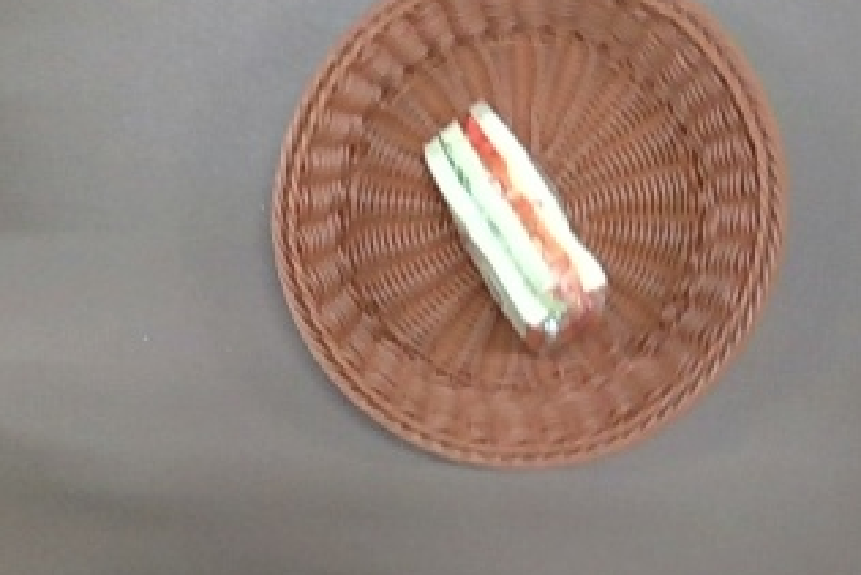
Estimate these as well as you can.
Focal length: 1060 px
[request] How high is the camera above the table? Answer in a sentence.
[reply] It's 66.8cm up.
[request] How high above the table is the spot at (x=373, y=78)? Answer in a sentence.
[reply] It's 2.9cm up.
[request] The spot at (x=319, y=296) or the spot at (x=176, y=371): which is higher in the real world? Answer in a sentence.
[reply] It's the spot at (x=319, y=296).
